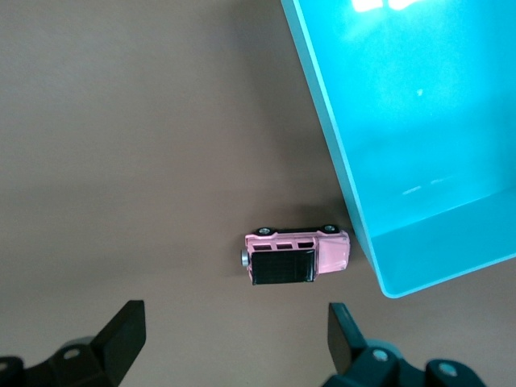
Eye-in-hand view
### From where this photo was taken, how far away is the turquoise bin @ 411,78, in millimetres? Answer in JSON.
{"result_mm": 333}

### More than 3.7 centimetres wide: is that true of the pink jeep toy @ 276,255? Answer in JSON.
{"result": true}

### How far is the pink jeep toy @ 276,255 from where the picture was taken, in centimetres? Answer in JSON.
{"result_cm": 34.6}

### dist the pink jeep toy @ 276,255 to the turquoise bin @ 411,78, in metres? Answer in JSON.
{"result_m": 0.241}

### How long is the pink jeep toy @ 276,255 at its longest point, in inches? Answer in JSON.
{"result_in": 5.0}

